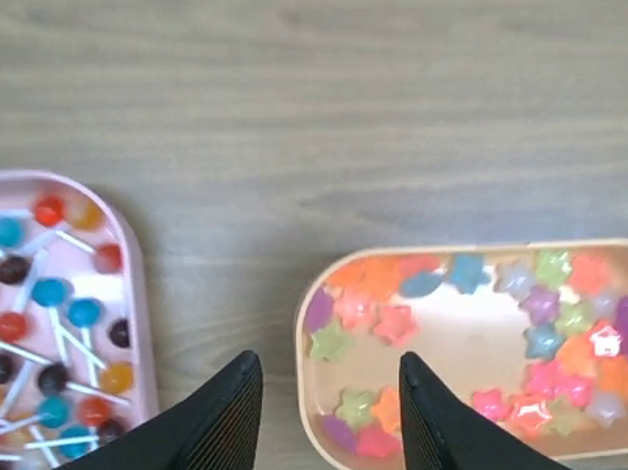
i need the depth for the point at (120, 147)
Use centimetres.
30.1
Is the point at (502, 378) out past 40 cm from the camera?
Nope
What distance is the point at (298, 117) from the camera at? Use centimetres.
31.0
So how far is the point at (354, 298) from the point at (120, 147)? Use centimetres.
13.4
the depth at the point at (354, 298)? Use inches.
12.0
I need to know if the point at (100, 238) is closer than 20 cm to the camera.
Nope
